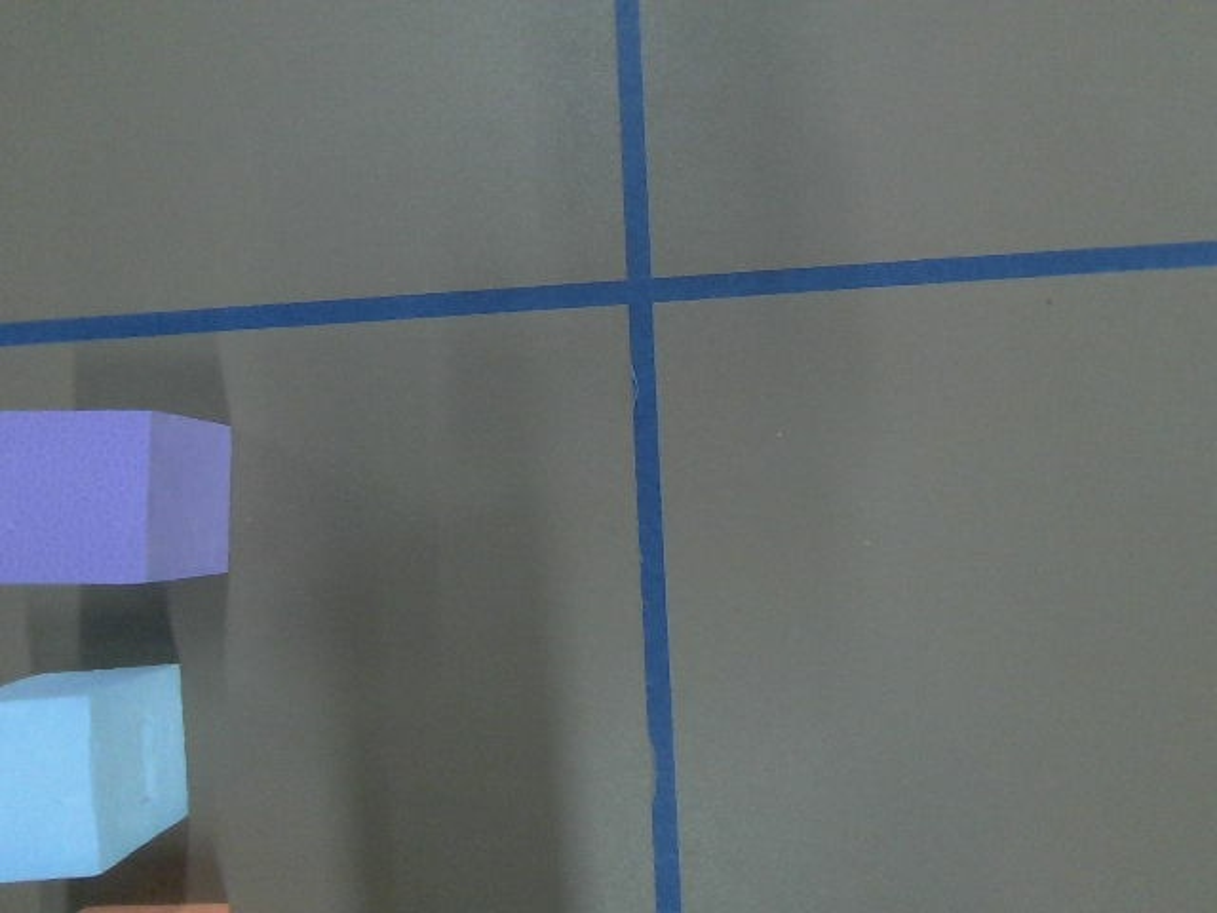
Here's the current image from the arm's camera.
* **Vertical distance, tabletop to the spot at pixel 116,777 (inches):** 1.8
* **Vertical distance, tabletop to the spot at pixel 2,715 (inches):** 2.6
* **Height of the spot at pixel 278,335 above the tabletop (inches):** 0.0
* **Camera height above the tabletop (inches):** 14.1
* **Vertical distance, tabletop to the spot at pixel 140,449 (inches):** 2.4
